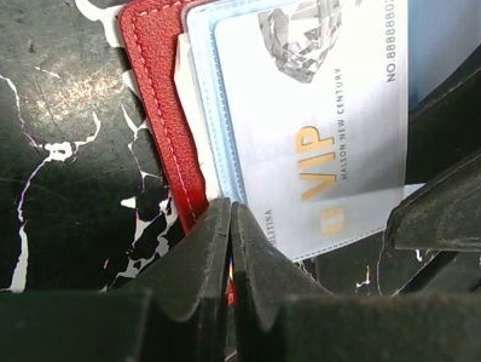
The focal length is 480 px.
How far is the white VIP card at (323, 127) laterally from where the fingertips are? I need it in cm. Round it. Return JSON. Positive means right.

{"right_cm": 3}

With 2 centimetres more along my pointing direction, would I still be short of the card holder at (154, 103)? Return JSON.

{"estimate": false}

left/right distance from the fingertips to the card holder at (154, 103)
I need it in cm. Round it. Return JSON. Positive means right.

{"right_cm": -2}

